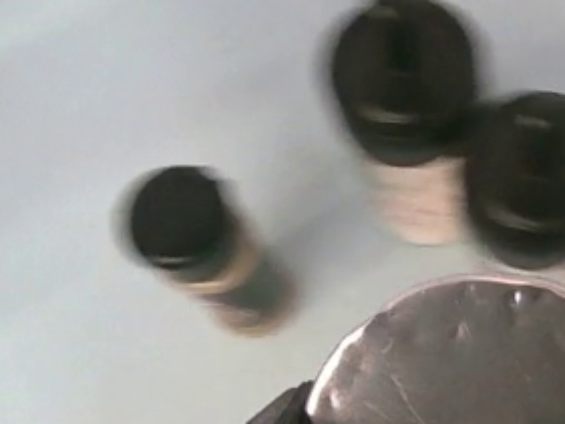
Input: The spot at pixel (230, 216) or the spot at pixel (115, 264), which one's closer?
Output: The spot at pixel (230, 216) is the nearer one.
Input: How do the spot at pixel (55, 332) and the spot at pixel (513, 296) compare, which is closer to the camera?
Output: The spot at pixel (513, 296) is closer.
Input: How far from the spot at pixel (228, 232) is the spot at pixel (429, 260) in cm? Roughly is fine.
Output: Close to 12 cm.
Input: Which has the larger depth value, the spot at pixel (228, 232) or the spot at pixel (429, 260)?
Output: The spot at pixel (429, 260), it's more distant.
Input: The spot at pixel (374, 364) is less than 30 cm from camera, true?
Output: Yes
